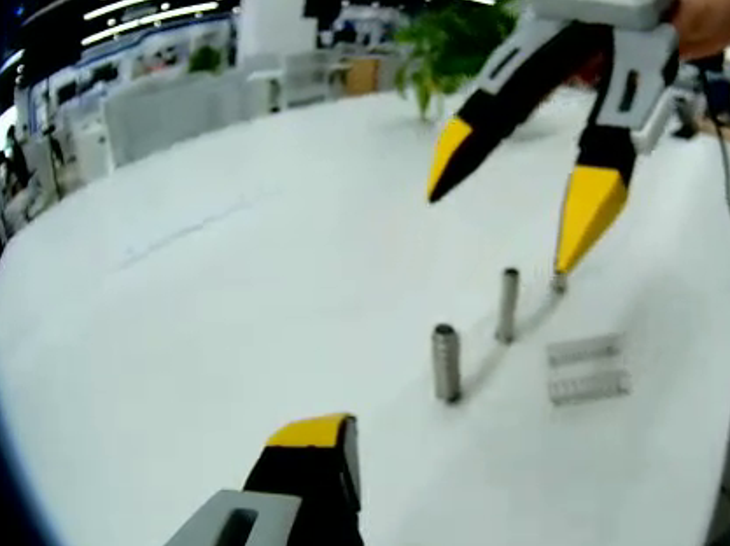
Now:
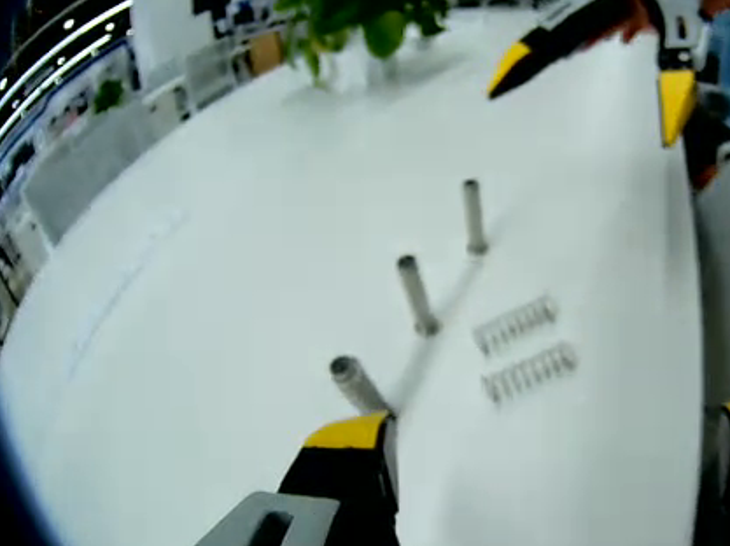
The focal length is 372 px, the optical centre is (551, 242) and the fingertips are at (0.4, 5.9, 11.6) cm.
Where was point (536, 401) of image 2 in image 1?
[590, 413]
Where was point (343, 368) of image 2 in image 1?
[449, 331]
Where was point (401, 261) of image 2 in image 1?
[505, 272]
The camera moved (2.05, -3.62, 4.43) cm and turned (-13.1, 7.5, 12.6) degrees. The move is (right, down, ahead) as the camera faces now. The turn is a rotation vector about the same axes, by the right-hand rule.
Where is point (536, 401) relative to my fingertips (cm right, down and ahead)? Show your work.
Match in image 1: (590, 413)
Lens distortion: small
With the camera's turn undone = (590, 413) rotated by (13.1, -7.5, -12.6) degrees = (565, 311)
Shift in y = 311 - 401 = -90 px
Pixels from centre = 311 - 242 = 69 px
Depth = (focal length · move down - pixels from centre · move ahead) / shift = (372 · (-3.62) - 69 · 4.43) / (-90) = (-1346.64 - 305.67) / (-90) = -1652.31 / (-90) = 18.4 cm
Right of the camera ≈ -0.8 cm
Down from the camera ≈ 8.4 cm
Offset = (right, down, depth) - fingertips = (-0.8, 8.4, 18.4) - (0.4, 5.9, 11.6) = (-1.2, 2.5, 6.8) cm
Between the fingers? no
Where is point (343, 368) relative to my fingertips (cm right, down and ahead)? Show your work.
Match in image 1: (449, 331)
Lens distortion: too large to triangulate
Estimated depth ≈ 14.0 cm
Right of the camera ≈ -9.2 cm
Down from the camera ≈ 5.6 cm
Offset = (right, down, depth) - fingertips = (-9.2, 5.6, 14.0) - (0.4, 5.9, 11.6) = (-9.6, -0.3, 2.4) cm
Between the fingers? no
